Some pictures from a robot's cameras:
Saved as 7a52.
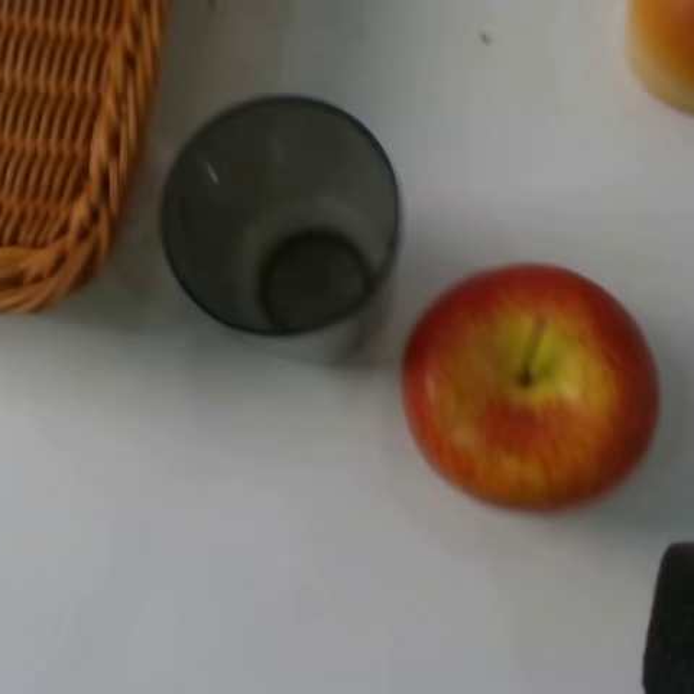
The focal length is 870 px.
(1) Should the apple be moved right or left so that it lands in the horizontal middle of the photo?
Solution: left
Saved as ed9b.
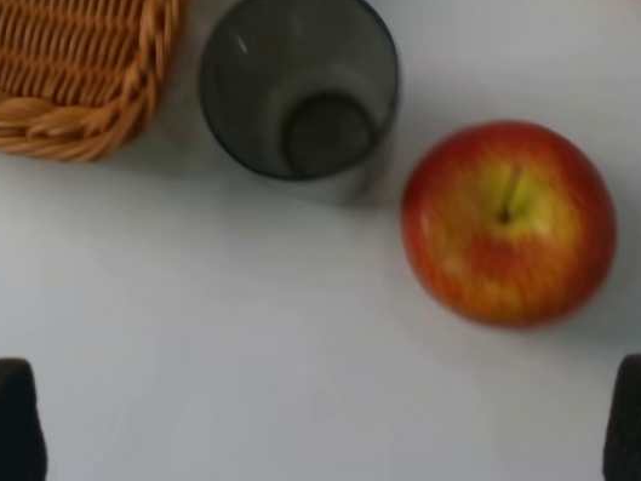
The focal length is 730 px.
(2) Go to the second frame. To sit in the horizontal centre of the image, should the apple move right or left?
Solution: left
